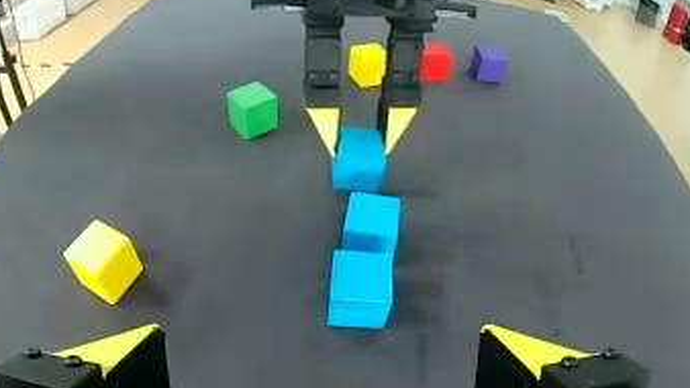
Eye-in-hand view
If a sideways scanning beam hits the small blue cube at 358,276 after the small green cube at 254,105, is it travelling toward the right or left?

right

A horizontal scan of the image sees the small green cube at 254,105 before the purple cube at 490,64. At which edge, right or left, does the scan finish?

right

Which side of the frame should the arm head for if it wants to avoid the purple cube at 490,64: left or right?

left

